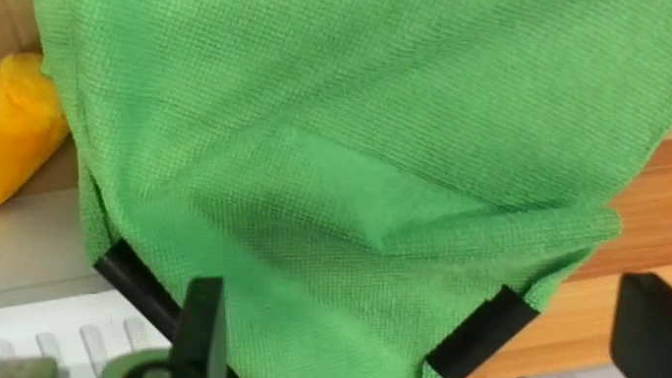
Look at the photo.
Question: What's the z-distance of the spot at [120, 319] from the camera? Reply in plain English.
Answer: 11.9 in, roughly.

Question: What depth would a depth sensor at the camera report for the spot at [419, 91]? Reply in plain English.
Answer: Somewhere near 10.4 in.

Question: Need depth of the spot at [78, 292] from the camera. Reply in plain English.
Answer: The spot at [78, 292] sits about 11.8 in away.

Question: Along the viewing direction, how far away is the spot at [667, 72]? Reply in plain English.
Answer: 10.5 in from the camera.

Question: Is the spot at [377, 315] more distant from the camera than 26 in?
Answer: No

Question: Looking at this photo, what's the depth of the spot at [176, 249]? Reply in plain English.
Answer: Close to 10.6 in.

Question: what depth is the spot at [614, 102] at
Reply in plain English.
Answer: Maybe 10.6 in.

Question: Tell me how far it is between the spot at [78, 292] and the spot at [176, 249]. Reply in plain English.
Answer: The distance is about 2.4 in.

